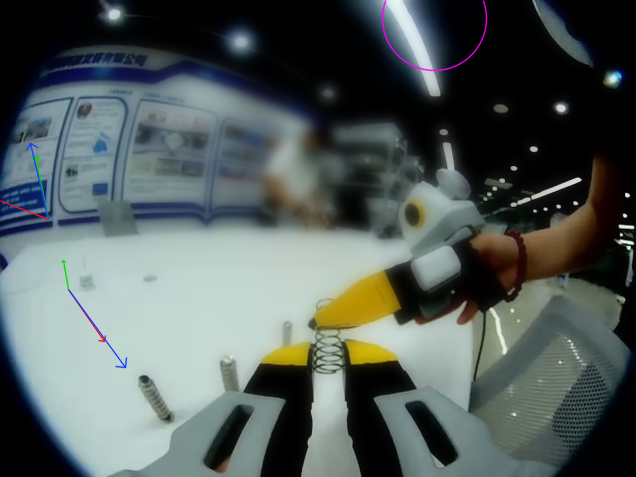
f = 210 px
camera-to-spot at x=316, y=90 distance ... 2.8 m
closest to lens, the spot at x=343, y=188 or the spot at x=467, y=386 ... the spot at x=467, y=386
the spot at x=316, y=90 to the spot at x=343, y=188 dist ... 1.8 m
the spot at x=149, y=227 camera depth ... 1.6 m
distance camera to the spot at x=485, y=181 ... 4.4 m
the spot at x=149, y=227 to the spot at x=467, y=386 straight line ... 2.4 m
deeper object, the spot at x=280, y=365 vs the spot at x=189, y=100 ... the spot at x=189, y=100
